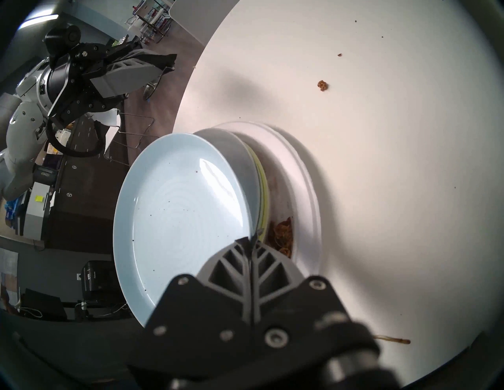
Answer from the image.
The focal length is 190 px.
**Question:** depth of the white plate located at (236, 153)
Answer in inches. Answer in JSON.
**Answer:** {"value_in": 6.6}

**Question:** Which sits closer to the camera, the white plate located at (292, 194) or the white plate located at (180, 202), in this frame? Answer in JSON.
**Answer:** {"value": "white plate located at (292, 194)"}

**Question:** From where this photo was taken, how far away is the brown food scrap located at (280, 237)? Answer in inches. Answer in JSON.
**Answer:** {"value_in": 6.3}

